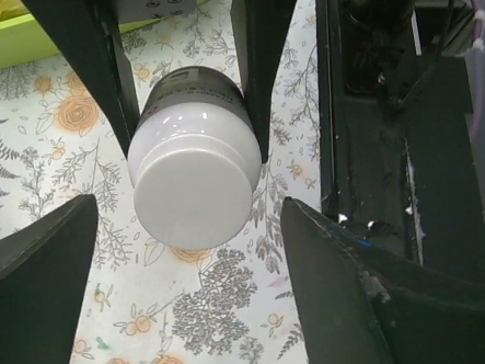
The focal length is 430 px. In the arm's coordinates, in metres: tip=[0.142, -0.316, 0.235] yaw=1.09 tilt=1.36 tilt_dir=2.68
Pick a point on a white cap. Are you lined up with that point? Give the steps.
White cap: at (197, 178)
Where the gripper would land if lowered straight down: (188, 207)
Gap right in the image ~ 0.004 m
Gap up in the image ~ 0.003 m
Image right, in the arm's axes = (cos(yaw), sin(yaw)) = (cos(1.09), sin(1.09)) = (0.462, 0.887)
Image up, in the arm's axes = (-sin(yaw), cos(yaw)) = (-0.887, 0.462)
Move = gap right * image right + gap up * image up = 0.004 * (0.462, 0.887) + 0.003 * (-0.887, 0.462) = (-0.001, 0.005) m
Target = tip + move = (0.142, -0.316) + (-0.001, 0.005) = (0.141, -0.311) m
Distance to move = sqrt((-0.001)**2 + 0.005**2) = 0.005 m
Lined up (within 0.02 m)? 0.005 < 0.02, so yes
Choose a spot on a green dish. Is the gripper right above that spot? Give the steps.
Green dish: at (10, 42)
Where the gripper would land if lowered straight down: (188, 207)
Gap right in the image ~ -0.183 m
Gap up in the image ~ 0.226 m
Image right, in the arm's axes = (cos(yaw), sin(yaw)) = (cos(1.09), sin(1.09)) = (0.462, 0.887)
Image up, in the arm's axes = (-sin(yaw), cos(yaw)) = (-0.887, 0.462)
Move = gap right * image right + gap up * image up = -0.183 * (0.462, 0.887) + 0.226 * (-0.887, 0.462) = (-0.285, -0.058) m
Target = tip + move = (0.142, -0.316) + (-0.285, -0.058) = (-0.143, -0.374) m
Distance to move = sqrt((-0.285)**2 + (-0.058)**2) = 0.291 m
Lined up (within 0.02 m)? 0.291 >= 0.02, so no
